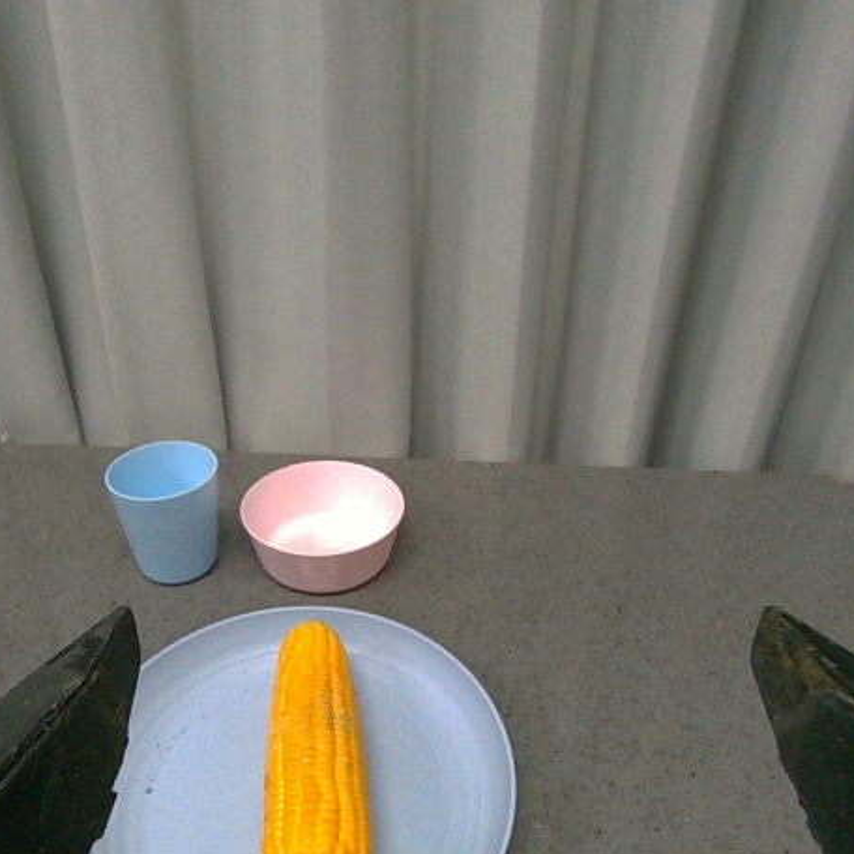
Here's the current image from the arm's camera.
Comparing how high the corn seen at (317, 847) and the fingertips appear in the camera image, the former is lower.
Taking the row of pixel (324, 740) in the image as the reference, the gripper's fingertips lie above it.
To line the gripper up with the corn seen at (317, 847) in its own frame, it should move 3 centimeters to the left and 23 centimeters down.
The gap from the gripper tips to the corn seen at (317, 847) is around 26 centimeters.
